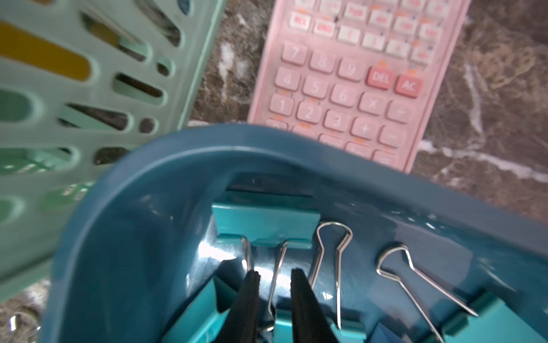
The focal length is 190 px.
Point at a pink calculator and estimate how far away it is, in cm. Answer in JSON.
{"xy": [355, 74], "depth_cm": 8.4}
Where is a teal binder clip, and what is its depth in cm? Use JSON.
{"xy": [264, 226], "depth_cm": 9.7}
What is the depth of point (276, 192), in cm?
10.4
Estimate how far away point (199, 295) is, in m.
0.106
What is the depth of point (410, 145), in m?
0.089
